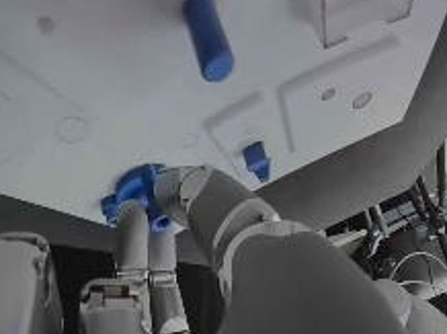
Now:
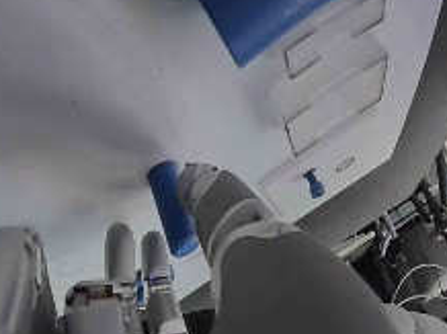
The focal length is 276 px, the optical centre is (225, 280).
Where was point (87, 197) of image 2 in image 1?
[115, 19]
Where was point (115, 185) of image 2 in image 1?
[146, 16]
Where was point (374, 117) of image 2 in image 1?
[395, 54]
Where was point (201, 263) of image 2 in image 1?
hidden
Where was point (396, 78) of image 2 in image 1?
[420, 17]
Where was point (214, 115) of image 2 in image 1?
out of view
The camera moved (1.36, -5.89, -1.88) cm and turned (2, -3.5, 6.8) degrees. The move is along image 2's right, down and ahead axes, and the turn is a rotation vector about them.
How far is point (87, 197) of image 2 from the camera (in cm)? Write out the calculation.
In image 1: (115, 19)
Lens distortion: too large to triangulate
Depth by eye ≈ 13.5 cm
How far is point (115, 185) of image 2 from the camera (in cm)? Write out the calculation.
In image 1: (146, 16)
Lens distortion: too large to triangulate
Depth by eye ≈ 14.0 cm
